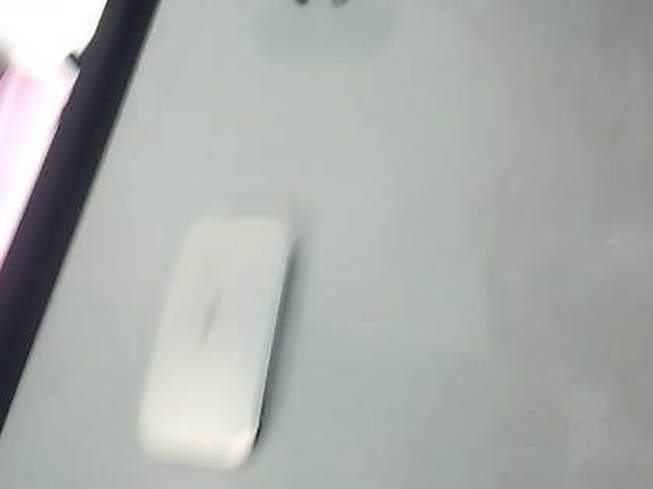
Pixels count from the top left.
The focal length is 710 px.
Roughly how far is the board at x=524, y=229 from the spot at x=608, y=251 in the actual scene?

Around 42mm.

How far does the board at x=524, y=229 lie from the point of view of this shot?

Around 398mm.

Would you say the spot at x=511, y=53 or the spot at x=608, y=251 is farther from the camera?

The spot at x=511, y=53.

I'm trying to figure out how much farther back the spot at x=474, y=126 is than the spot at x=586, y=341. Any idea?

Around 78mm.

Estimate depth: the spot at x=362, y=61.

Around 486mm.

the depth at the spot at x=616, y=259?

Around 376mm.

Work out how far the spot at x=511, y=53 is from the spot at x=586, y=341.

Around 192mm.

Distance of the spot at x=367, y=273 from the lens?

Around 406mm.

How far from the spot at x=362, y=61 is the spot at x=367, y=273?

Around 162mm.

